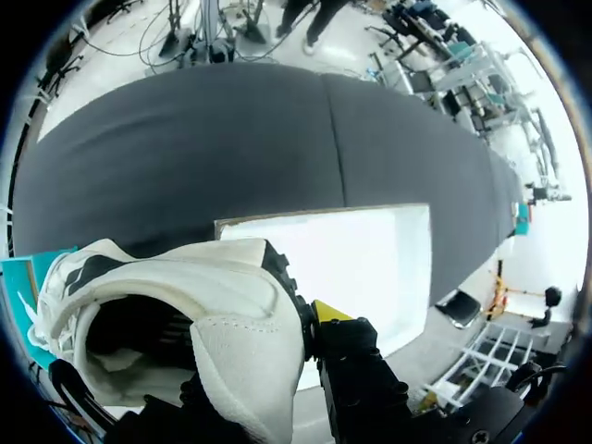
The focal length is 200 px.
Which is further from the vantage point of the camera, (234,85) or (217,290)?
(234,85)

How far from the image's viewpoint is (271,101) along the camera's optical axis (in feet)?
1.112

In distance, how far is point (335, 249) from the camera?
371 millimetres

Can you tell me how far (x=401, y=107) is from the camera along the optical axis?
453 mm

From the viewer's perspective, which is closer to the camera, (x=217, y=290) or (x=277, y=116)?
(x=217, y=290)

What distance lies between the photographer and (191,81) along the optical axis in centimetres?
28.8

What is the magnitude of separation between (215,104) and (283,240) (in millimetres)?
300

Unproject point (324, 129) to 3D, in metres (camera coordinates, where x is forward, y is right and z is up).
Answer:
(0.371, 0.059, 0.203)

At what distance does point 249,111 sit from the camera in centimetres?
32.6

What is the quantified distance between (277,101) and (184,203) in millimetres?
270

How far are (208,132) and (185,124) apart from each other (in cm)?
5.5

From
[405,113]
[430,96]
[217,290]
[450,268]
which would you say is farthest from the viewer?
[430,96]

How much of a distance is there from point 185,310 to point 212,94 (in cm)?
40.6

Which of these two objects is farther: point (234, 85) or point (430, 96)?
point (430, 96)

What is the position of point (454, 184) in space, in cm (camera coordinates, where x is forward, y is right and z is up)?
(52.2, 57.2, 15.3)

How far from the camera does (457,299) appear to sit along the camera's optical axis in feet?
2.050

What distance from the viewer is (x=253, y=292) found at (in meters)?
0.073

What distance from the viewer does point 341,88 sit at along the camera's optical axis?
390 millimetres

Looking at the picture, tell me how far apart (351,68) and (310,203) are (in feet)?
5.724

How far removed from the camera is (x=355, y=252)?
38.4 centimetres

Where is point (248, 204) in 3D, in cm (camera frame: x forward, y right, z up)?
(32.7, -8.2, 3.7)

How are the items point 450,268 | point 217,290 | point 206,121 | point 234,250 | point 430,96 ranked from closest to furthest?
1. point 217,290
2. point 234,250
3. point 206,121
4. point 450,268
5. point 430,96

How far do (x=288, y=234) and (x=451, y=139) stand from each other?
76.9cm
